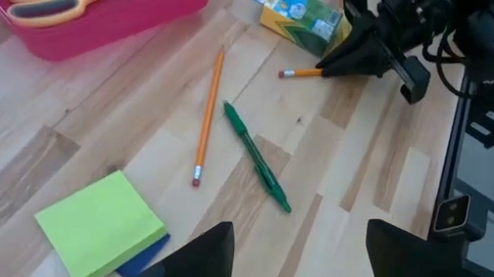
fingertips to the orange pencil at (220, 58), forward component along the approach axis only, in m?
Still 0.319 meters.
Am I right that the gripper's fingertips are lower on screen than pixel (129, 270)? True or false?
False.
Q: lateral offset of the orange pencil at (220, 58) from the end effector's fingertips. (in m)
That's 0.072 meters to the left.
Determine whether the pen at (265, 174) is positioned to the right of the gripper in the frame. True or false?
false
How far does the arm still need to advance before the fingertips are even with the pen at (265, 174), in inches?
Approximately 8.8 inches.
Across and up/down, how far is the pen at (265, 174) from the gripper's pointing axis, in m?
It's 0.016 meters to the left and 0.055 meters down in the gripper's frame.
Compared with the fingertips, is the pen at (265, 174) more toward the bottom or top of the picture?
The pen at (265, 174) is closer to the top edge than the fingertips.
